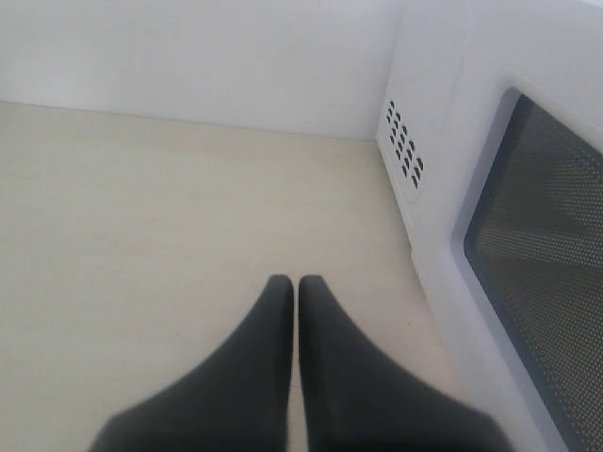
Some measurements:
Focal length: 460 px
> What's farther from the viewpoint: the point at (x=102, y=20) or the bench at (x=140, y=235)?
The point at (x=102, y=20)
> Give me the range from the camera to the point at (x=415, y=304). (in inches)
~16.0 inches
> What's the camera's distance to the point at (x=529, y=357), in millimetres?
~274 millimetres
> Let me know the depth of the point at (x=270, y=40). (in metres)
~0.599 metres
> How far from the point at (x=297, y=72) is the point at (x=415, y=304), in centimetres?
~35.9 centimetres
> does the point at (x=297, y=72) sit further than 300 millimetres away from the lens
Yes
